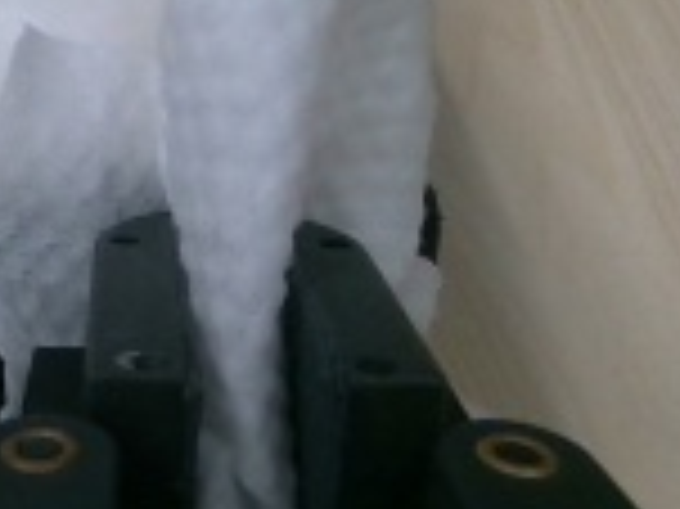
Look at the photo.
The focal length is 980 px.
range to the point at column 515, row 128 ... 241 mm.
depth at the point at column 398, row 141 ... 130 mm.
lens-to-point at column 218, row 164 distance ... 96 mm.
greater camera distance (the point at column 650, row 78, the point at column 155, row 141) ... The point at column 650, row 78.
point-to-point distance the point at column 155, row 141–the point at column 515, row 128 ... 148 mm.
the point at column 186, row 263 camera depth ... 95 mm.
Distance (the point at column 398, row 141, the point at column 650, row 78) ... 135 mm.
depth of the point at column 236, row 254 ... 95 mm.
